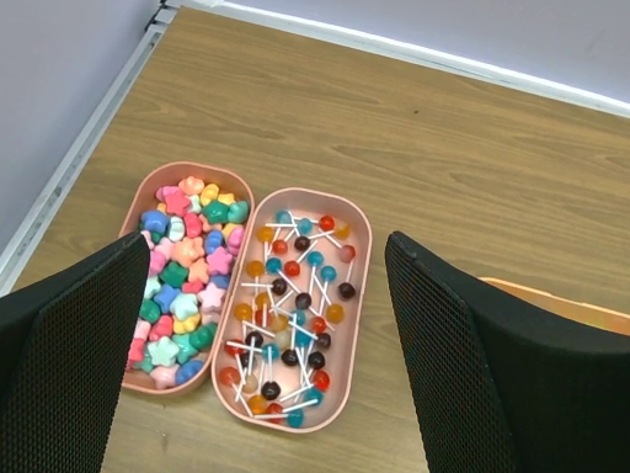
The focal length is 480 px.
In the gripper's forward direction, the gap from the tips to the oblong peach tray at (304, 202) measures 19 cm.
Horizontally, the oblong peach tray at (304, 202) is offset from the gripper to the right.
